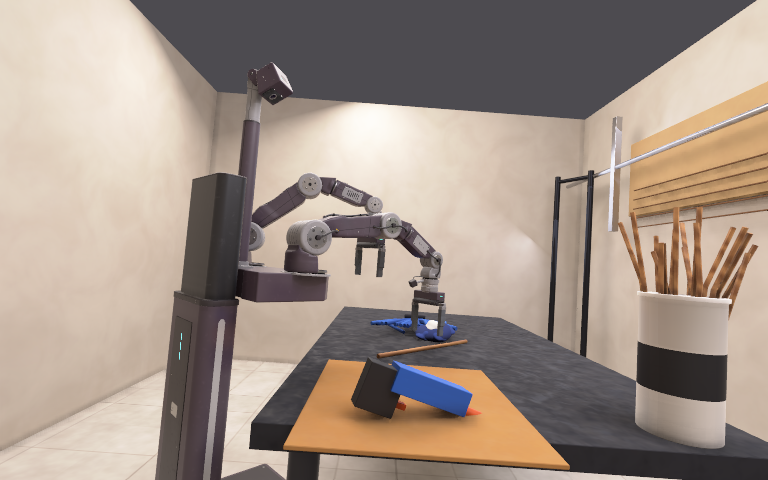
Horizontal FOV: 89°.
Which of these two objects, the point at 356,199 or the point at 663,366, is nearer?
the point at 663,366

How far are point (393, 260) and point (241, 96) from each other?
222.2 centimetres

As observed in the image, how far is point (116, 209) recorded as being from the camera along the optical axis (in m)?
2.55

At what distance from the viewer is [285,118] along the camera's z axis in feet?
12.74

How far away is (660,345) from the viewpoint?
806mm

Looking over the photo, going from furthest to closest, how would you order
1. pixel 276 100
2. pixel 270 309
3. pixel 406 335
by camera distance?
pixel 270 309, pixel 406 335, pixel 276 100

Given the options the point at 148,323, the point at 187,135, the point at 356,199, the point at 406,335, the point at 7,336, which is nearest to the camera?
the point at 356,199

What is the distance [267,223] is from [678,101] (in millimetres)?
2858

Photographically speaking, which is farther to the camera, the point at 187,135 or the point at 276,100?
the point at 187,135

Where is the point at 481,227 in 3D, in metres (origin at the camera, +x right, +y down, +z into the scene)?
(0.958, -0.123, 3.839)

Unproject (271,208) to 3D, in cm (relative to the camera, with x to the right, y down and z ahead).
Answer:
(-40.6, -11.4, 141.1)

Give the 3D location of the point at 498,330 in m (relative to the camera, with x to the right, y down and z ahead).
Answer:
(0.603, 0.477, 2.059)

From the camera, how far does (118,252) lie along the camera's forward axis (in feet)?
8.54

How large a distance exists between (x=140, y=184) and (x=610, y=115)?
3865mm

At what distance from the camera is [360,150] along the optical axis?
3.87 meters

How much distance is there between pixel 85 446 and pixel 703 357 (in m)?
2.58

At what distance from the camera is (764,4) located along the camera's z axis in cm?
207.9

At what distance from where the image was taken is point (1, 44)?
1.73 meters

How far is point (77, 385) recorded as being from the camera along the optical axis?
2326 millimetres

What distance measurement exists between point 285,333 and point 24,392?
199.3 centimetres

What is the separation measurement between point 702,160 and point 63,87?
3.62 metres

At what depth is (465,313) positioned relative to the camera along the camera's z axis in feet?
12.44

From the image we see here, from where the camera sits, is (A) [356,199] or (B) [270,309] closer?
(A) [356,199]
